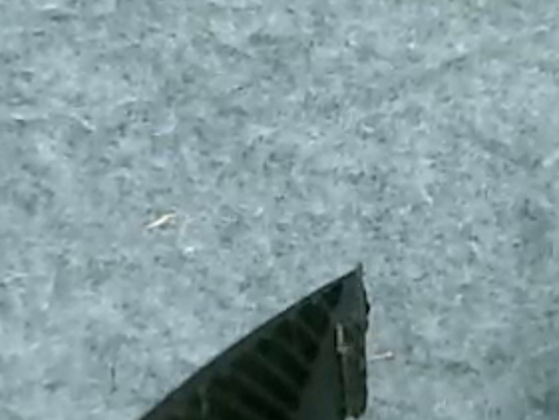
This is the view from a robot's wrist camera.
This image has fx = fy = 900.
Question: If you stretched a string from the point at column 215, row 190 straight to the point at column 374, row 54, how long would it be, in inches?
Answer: Approximately 1.3 inches.

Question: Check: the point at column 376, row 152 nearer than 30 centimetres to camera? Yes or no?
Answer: Yes.

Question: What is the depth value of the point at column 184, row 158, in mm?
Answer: Approximately 144 millimetres.

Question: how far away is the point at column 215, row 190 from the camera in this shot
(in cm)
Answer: Approximately 14.5 centimetres.

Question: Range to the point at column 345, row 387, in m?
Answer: Approximately 0.123 metres.

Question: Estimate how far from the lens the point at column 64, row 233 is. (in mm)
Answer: Approximately 151 millimetres.

